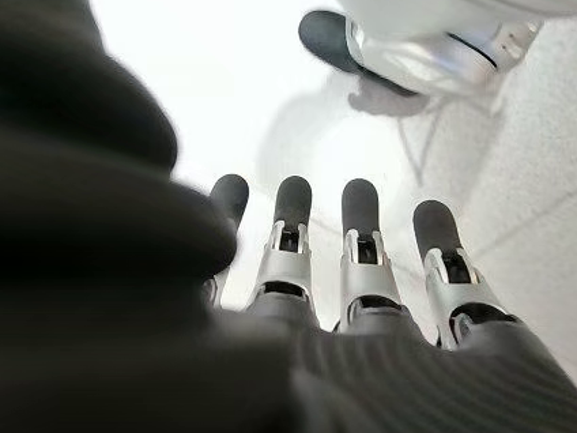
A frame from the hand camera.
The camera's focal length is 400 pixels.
Checking: how far is the spot at (225, 87) from my camera right now? Don't use digits.
Twenty-two inches
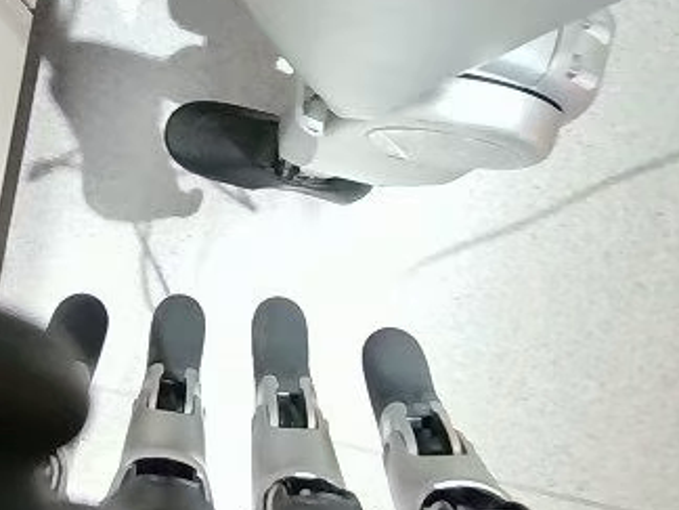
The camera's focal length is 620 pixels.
Checking: how far is the spot at (608, 208) from my camera right now? Don't use digits.
Twenty-four inches
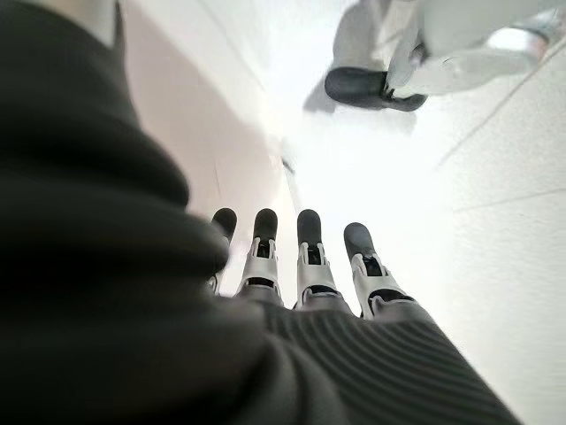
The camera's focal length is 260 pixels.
Checking: how far is the spot at (514, 325) from my camera right now? Don't use digits.
Nineteen inches
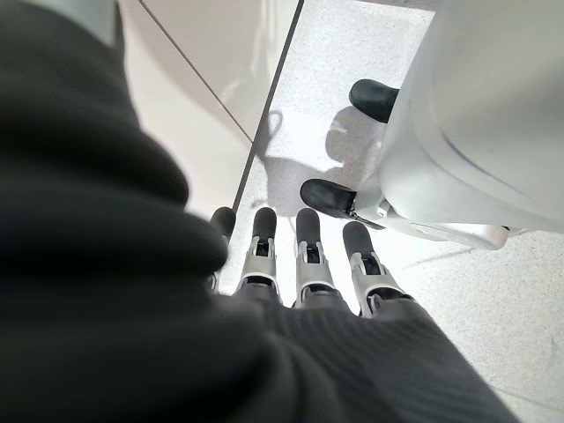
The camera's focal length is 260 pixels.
Checking: how far is the spot at (172, 134) from my camera right now? Don't use digits.
Eleven inches
